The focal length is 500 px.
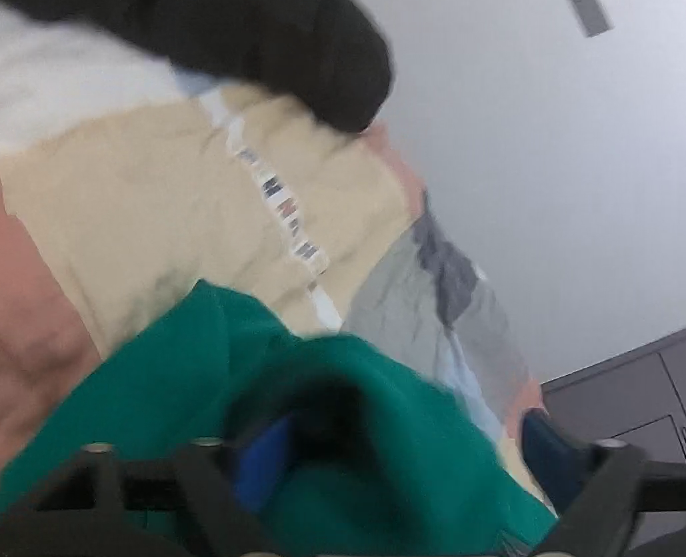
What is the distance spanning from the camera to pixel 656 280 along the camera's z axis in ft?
5.949

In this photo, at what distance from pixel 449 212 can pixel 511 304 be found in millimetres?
497

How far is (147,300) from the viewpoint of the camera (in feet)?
0.757

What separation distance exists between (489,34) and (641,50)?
0.554 meters

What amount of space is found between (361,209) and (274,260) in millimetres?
183

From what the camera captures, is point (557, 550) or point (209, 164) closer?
point (557, 550)

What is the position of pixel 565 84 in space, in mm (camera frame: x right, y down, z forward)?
(753, -693, 1524)

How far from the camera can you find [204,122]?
0.362m

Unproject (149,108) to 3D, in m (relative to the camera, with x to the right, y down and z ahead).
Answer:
(-0.132, -0.114, 0.305)

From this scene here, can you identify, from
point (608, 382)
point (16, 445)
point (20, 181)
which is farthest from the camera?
point (608, 382)

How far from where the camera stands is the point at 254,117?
1.383 ft

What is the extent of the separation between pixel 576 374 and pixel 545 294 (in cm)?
49.7

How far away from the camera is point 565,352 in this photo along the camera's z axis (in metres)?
2.086

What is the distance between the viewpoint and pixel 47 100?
22.7cm

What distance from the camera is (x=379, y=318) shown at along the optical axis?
49.8cm

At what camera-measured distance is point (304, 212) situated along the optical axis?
425 mm

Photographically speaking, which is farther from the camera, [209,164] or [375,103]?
[375,103]

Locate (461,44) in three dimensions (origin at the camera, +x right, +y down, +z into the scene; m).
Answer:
(0.380, -0.801, 1.534)

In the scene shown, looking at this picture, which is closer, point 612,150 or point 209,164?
point 209,164

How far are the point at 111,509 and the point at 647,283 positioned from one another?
2194mm

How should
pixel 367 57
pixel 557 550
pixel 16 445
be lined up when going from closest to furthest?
1. pixel 557 550
2. pixel 16 445
3. pixel 367 57

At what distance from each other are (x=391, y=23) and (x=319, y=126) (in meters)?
1.231

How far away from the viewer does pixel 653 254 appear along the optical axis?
175.8 cm
